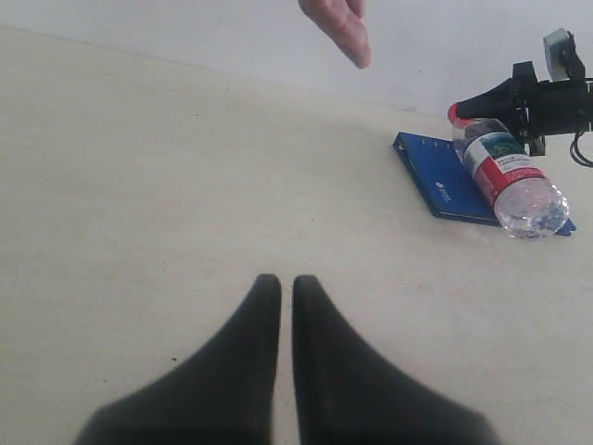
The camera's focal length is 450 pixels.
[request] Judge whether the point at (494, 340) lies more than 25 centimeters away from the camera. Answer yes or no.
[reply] Yes
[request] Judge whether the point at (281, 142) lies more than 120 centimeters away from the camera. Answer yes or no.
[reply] No
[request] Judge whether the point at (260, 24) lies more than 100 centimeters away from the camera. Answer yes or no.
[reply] No
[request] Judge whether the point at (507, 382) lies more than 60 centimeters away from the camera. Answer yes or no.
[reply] No
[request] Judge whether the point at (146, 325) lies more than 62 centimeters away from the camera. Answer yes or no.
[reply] No
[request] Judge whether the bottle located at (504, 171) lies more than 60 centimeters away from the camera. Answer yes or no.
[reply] No
